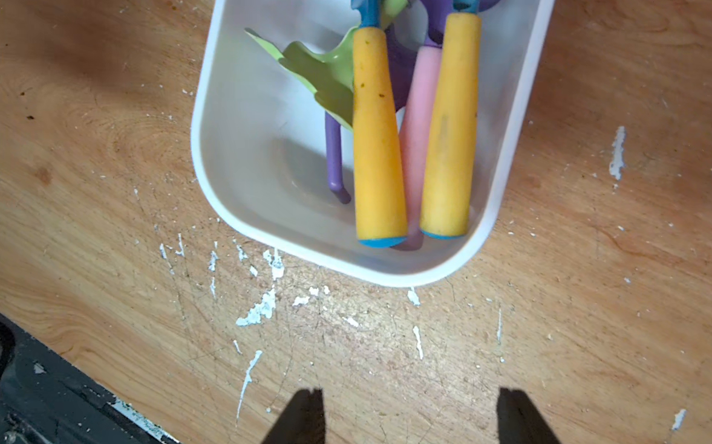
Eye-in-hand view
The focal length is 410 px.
camera to the surface at x=409, y=144 distance pls About 0.211 m from the camera.
Which is more close to camera, the surface at x=299, y=98 or the surface at x=687, y=151? The surface at x=687, y=151, I think.
Which is further off, the surface at x=144, y=392 or the surface at x=609, y=340? My answer is the surface at x=144, y=392.
